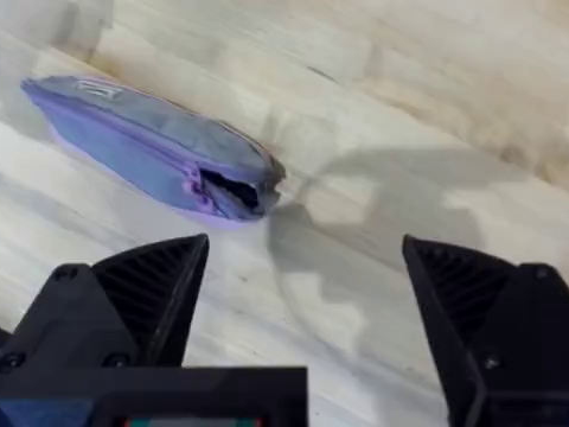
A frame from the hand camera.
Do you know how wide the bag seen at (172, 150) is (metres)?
0.075

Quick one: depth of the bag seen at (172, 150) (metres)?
0.328

